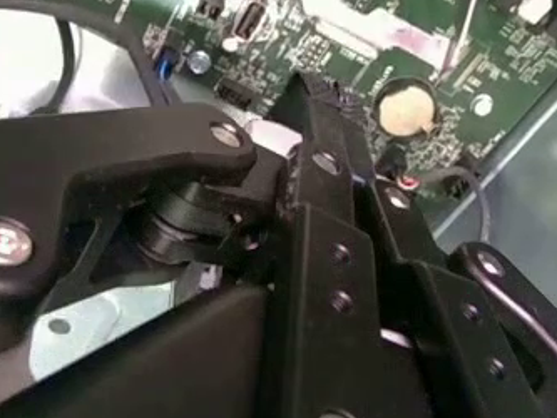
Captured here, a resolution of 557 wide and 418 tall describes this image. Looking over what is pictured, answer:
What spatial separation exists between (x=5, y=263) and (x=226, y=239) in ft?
0.161

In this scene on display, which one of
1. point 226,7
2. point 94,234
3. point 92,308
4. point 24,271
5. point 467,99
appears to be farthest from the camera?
point 467,99

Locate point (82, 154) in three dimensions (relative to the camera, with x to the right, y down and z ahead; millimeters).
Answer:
(-26, -7, 88)

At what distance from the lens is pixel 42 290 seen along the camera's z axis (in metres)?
0.069

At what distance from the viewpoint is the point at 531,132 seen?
235 millimetres

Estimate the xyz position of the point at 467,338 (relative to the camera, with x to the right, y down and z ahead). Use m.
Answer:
(0.025, 0.017, 0.089)

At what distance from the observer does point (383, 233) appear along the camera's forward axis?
0.119m

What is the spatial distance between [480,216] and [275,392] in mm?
177

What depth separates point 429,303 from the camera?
0.095 meters

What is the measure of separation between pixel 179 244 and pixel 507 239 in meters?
0.148

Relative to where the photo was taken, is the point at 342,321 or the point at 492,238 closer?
the point at 342,321

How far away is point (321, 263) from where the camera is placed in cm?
8.9

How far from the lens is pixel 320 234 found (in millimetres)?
95

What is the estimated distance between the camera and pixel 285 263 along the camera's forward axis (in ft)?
0.292

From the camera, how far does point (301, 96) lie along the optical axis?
5.96 inches

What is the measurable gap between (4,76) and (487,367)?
217 millimetres

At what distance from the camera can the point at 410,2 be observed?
8.36 inches

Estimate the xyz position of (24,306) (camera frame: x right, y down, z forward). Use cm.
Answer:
(-2.6, 1.0, 6.8)

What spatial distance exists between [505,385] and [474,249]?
43 mm

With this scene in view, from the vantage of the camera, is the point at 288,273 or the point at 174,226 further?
the point at 174,226

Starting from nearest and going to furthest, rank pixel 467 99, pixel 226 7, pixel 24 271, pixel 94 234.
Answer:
pixel 24 271 < pixel 94 234 < pixel 226 7 < pixel 467 99

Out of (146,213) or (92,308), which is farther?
(92,308)

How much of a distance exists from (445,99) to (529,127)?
0.103 ft
